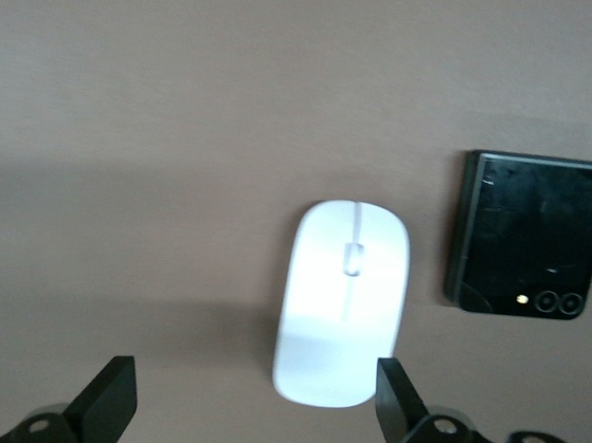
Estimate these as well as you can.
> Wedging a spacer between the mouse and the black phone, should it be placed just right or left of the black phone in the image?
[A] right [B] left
B
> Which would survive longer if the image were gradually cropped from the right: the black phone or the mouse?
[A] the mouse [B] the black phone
A
